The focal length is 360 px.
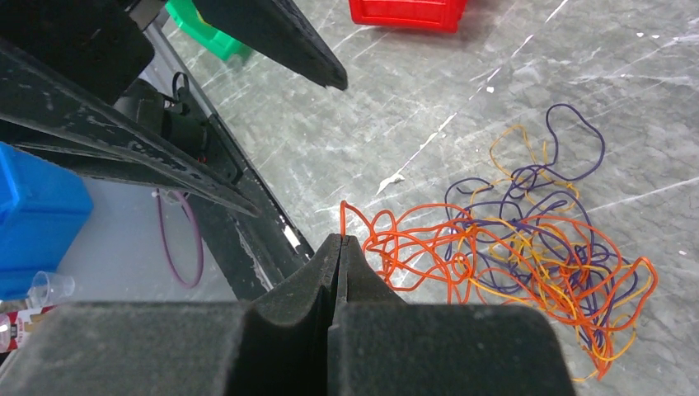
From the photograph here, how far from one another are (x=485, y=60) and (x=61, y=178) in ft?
2.335

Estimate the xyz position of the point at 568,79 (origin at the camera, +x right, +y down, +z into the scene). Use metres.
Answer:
(0.189, -0.104, 0.316)

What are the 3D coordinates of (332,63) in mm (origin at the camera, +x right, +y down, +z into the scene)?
(-9, -49, 131)

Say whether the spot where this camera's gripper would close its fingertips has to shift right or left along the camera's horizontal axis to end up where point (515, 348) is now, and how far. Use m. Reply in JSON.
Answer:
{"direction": "right", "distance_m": 0.019}

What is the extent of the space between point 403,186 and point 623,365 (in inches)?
9.24

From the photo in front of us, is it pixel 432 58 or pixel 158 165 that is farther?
pixel 432 58

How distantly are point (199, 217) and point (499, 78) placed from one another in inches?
16.53

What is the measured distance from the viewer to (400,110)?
38.7 centimetres

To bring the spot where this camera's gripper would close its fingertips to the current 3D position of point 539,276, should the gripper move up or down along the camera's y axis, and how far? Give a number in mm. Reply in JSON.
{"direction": "down", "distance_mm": 49}

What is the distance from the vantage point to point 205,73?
21.43 inches

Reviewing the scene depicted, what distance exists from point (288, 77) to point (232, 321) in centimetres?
47.1

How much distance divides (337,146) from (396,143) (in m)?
0.074

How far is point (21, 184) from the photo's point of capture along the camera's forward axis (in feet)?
1.799

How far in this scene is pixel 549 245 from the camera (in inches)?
12.09

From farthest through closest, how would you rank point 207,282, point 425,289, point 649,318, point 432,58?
point 207,282, point 432,58, point 425,289, point 649,318

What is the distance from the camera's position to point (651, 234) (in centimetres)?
27.6

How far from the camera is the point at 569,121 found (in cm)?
31.2

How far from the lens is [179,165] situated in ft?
0.361

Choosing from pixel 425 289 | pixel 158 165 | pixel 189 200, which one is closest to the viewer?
pixel 158 165

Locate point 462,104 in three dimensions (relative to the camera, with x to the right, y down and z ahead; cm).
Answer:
(10.6, -9.2, 35.7)

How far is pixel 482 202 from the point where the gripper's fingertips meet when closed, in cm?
22.6

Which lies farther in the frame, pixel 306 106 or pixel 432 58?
pixel 306 106

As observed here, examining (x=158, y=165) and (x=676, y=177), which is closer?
(x=158, y=165)

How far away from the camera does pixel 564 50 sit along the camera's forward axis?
1.051 ft

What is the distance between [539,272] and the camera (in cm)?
30.7

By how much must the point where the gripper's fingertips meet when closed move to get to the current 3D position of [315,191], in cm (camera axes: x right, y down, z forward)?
(-4.2, -2.4, 27.6)

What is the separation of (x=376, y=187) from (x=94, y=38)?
0.959 feet
